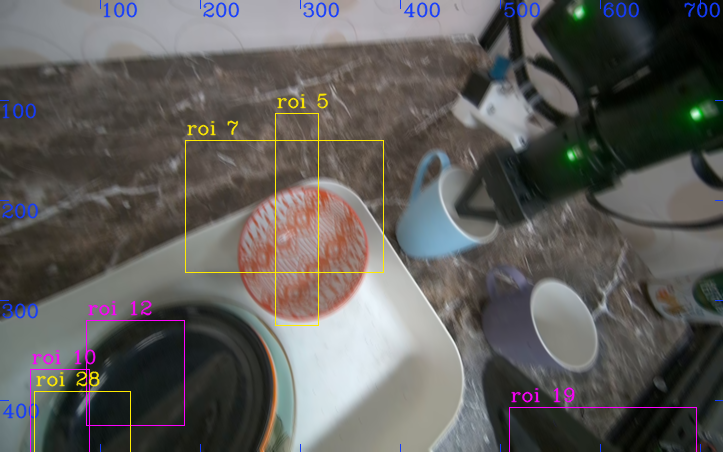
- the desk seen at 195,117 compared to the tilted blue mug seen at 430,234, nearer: The tilted blue mug.
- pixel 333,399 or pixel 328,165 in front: Pixel 333,399.
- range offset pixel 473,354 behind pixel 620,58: 7 inches.
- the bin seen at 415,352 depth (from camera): 12 inches.
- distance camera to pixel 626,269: 18 inches.
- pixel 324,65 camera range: 18 inches.
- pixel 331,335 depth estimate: 11 inches.
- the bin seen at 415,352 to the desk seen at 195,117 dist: 16 inches.
